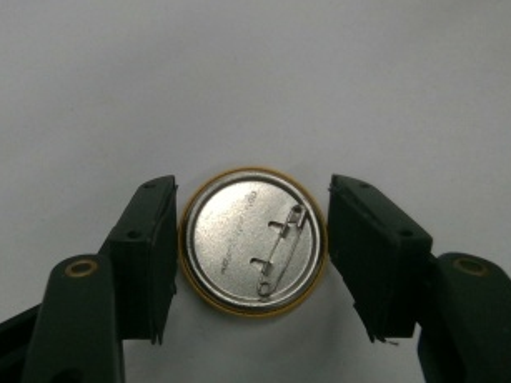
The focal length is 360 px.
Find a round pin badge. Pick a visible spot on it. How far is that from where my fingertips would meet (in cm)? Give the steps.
Where the fingertips would meet: pixel (247, 207), depth ≈ 11.4 cm
Round pin badge: pixel (252, 242), depth ≈ 9.3 cm
Forward = object depth − fingertip depth = 9.3 − 11.4 = -2.1 cm
Right of the fingertips ≈ 0.0 cm
Down from the fingertips ≈ 0.8 cm
Straight-line distance = √(forward² + right² + down²) = √((-2.1)² + 0.0² + 0.8²) = 2.2 cm
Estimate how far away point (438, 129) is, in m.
0.129
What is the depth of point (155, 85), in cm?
13.6
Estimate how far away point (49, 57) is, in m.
0.141
